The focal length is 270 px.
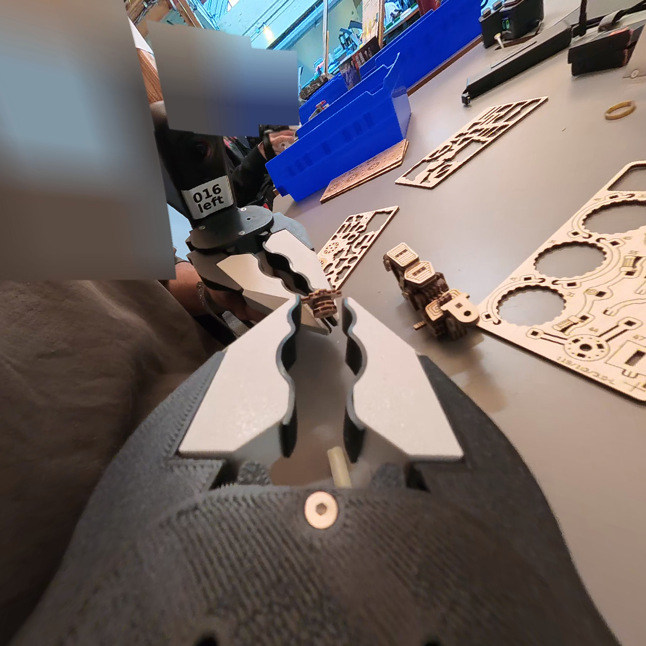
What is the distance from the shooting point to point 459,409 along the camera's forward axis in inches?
2.92

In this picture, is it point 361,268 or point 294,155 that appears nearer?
point 361,268

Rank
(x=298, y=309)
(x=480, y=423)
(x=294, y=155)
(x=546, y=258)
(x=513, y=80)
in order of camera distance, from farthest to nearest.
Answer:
(x=294, y=155) → (x=513, y=80) → (x=546, y=258) → (x=298, y=309) → (x=480, y=423)

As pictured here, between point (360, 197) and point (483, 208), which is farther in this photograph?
point (360, 197)

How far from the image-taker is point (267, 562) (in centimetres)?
4.4

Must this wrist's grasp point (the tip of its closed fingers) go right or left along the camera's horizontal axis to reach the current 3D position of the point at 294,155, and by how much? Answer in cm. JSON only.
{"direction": "left", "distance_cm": 5.9}

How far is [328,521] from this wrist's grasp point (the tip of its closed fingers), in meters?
0.113

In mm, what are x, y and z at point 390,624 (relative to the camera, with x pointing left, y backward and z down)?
(-9, -38, 42)

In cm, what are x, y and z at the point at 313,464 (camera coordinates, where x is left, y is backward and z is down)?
(0.7, -18.0, 9.4)

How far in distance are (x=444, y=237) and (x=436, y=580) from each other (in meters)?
0.267

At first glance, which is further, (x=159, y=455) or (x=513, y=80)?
(x=513, y=80)

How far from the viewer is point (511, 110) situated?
0.348m

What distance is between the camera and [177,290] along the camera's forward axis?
347mm

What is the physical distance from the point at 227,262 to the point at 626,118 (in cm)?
35.1

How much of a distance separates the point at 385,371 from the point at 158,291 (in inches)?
12.11

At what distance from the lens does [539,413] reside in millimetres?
132

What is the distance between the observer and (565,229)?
186 mm

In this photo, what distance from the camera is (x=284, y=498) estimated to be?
51 mm

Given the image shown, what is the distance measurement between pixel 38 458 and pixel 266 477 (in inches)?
7.60

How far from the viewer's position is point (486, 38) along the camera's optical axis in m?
0.594

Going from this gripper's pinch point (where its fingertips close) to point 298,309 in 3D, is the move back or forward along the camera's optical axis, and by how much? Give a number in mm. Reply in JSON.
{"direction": "back", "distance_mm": 28}

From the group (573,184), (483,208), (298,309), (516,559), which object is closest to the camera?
(516,559)

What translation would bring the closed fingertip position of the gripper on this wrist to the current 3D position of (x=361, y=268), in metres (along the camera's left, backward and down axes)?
(-0.043, -0.152, -0.047)

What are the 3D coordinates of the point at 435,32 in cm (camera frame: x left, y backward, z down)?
(-28.8, -69.2, -74.2)

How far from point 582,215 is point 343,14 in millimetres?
7274

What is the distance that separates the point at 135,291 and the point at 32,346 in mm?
112

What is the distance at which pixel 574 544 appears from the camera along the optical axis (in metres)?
0.100
